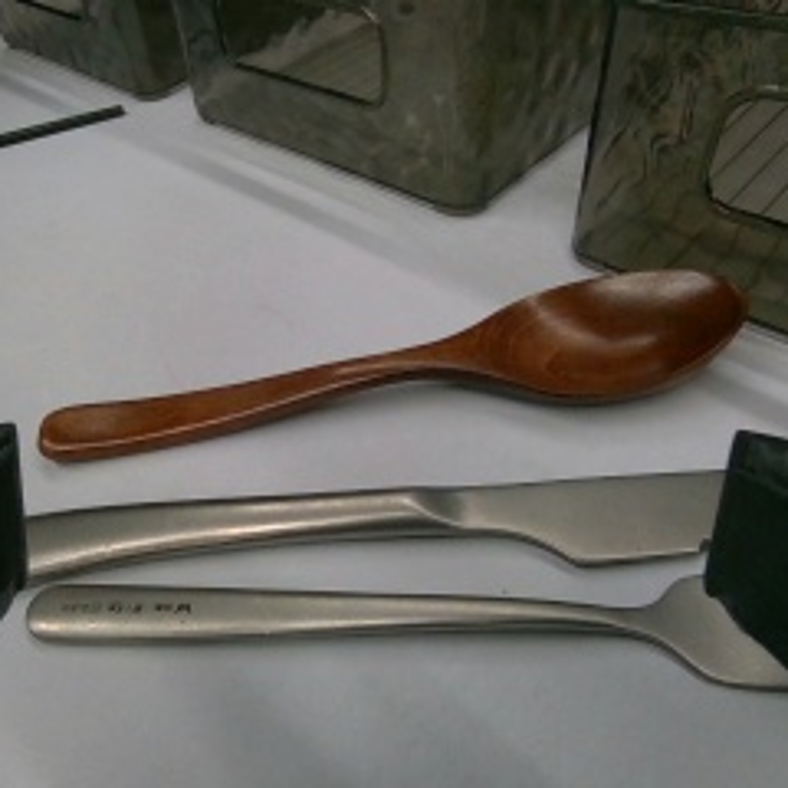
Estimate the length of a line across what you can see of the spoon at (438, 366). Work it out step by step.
Physical size: about 18.0 cm
Edge pixels: (41, 433), (744, 316)
Size in pixels = sqrt((744 - 41)^2 + (433 - 316)^2) = 713 px
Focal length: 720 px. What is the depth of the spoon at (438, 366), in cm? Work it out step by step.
Distance = focal length * physical size / size in pixels = 720 * 18.0 / 713 = 18.2 cm
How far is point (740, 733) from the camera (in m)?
0.124
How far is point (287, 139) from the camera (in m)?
0.282
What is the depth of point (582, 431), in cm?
17.4
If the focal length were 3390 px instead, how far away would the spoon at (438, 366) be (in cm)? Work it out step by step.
Distance = focal length * physical size / size in pixels = 3390 * 18.0 / 713 = 85.6 cm
